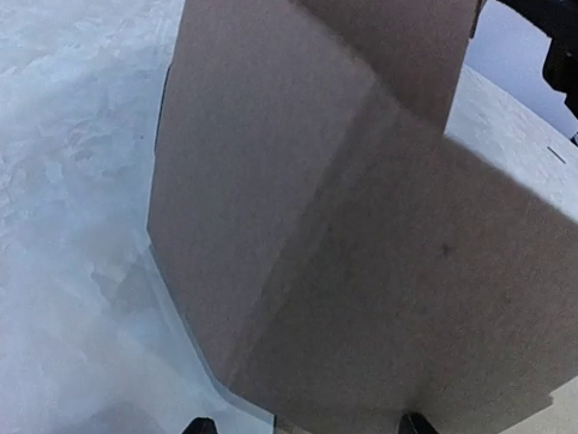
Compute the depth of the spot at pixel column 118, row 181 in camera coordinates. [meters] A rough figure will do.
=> 0.17 m
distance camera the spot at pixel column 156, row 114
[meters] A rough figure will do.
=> 0.21 m
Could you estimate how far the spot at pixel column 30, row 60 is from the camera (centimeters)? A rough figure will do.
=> 20 cm
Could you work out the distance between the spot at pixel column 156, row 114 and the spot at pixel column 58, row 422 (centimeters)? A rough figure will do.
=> 15 cm
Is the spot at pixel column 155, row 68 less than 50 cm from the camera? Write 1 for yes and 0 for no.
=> 1
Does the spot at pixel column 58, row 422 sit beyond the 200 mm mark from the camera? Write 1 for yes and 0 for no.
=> 0
